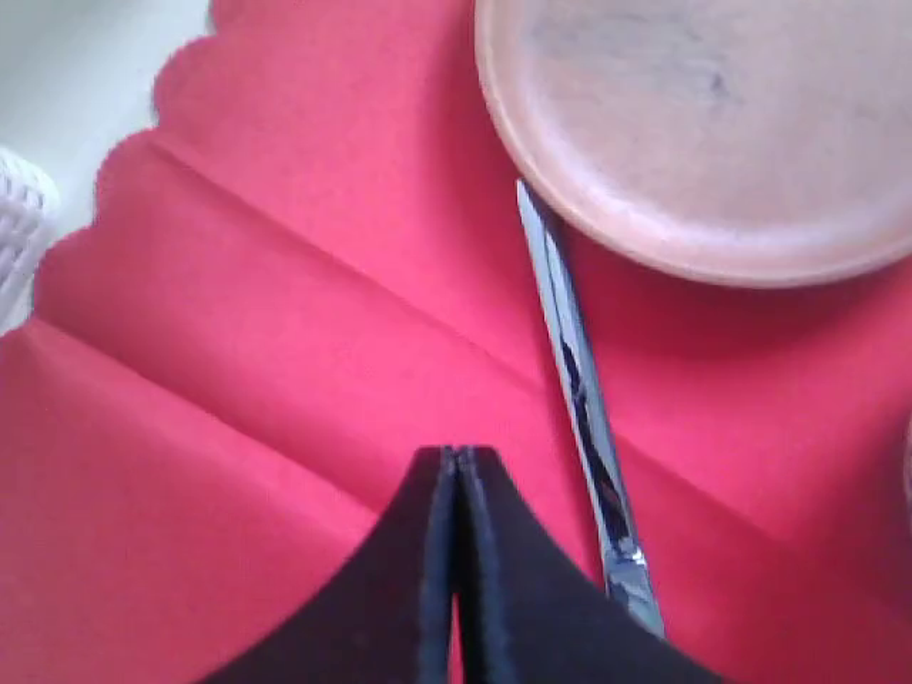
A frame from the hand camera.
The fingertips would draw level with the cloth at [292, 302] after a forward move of 9 centimeters.
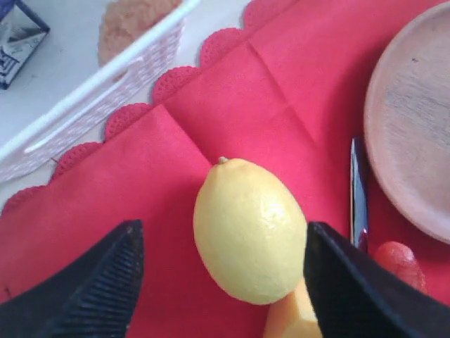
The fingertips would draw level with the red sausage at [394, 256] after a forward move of 6 centimeters.
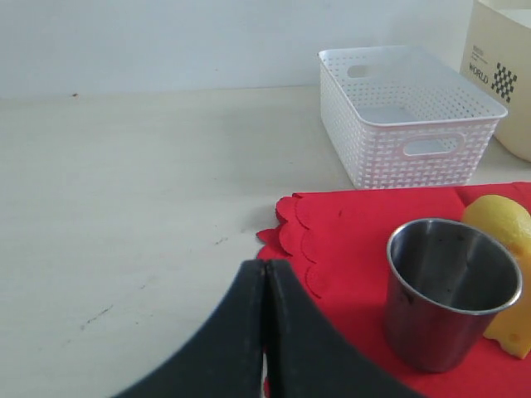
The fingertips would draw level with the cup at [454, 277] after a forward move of 15 centimeters.
